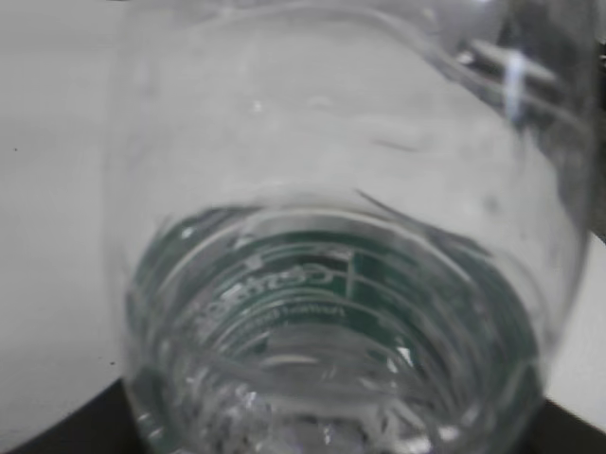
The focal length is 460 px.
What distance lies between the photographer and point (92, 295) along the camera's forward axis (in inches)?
7.07

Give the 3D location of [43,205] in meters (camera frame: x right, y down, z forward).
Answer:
(-0.117, -0.004, 0.209)

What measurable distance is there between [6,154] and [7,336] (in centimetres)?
10.7

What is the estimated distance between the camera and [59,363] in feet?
0.520

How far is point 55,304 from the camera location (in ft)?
0.574

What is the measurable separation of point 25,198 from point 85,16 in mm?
197

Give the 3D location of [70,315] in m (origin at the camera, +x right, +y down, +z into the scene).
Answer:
(-0.087, 0.037, 0.172)

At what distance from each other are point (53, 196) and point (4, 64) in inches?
5.26

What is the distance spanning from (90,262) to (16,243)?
0.101 ft

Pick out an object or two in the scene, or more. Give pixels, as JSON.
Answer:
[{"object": "bottle", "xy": [332, 283]}]

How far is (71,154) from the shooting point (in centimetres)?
23.9

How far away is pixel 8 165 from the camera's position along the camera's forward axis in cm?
22.3

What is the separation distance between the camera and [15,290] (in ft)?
0.575

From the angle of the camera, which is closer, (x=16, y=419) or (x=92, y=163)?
(x=16, y=419)

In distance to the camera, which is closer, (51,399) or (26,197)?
(51,399)

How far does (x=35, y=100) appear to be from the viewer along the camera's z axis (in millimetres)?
268

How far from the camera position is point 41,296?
6.93 inches
